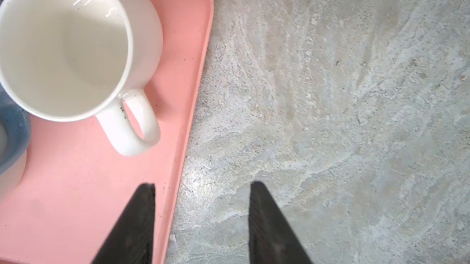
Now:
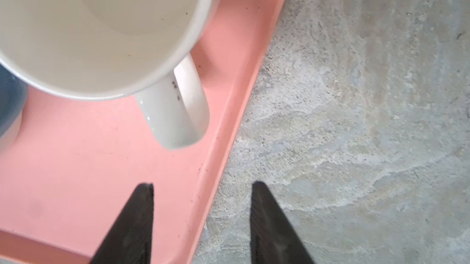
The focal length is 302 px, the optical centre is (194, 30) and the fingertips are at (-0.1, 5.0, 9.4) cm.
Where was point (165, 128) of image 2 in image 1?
[128, 141]
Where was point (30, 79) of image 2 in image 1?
[36, 112]
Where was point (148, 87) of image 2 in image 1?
[107, 108]
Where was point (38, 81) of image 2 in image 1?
[41, 113]
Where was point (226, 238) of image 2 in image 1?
[192, 248]
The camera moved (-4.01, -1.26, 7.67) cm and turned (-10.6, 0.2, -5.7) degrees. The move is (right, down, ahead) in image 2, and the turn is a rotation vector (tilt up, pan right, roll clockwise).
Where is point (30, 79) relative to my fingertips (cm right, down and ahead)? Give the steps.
Match in image 1: (36, 112)
Lens distortion: small, but non-square pixels can throw off triangulation
Depth ≈ 9.5 cm
Right of the camera ≈ -5.1 cm
Down from the camera ≈ 1.4 cm
From the fingertips = (right, down, depth) - fingertips = (-5.1, 1.4, 9.5) - (-0.1, 5.0, 9.4) = (-5.0, -3.6, 0.1) cm
Would closing now pinch that exact spot? no
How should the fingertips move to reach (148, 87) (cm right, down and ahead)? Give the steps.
Match in image 1: (107, 108)
Lens distortion: small
With the camera's turn undone = (107, 108) rotated by (10.6, -0.2, 5.7) degrees = (104, 42)
Shift in y = 42 - 87 = -45 px
Pixels from centre = 42 - 30 = 12 px
Depth = (focal length × move down - pixels from centre × move ahead) / shift = (302 × (-1.26) - 12 × 7.67) / (-45) = (-380.52 - 92.04) / (-45) = -472.56 / (-45) = 10.5 cm
Right of the camera = (x - centre x) × depth / focal length = (148 - 194) × 10.5 / 302 = -1.6 cm
Down from the camera = (y - centre y) × depth / focal length = (87 - 30) × 10.5 / 302 = 2.0 cm
From the fingertips = (right, down, depth) - fingertips = (-1.6, 2.0, 10.5) - (-0.1, 5.0, 9.4) = (-1.5, -3.0, 1.1) cm
Would closing now pinch that exact spot? no
